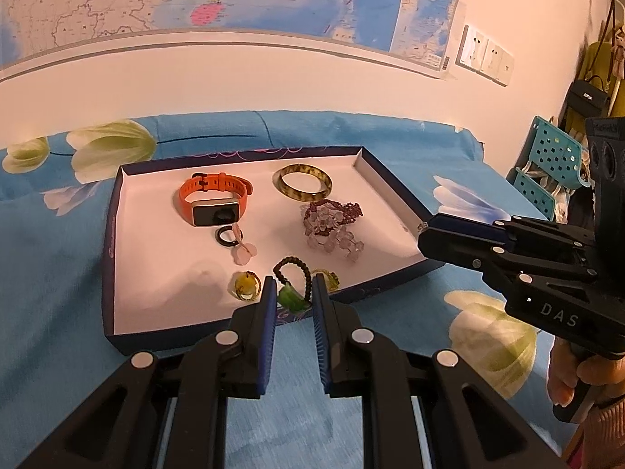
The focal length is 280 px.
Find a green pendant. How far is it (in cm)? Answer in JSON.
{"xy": [290, 299], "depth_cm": 11.9}
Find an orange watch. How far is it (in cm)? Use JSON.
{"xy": [215, 211], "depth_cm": 23.5}
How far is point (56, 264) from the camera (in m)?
0.17
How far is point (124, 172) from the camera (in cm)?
24.8
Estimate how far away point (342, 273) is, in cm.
22.8
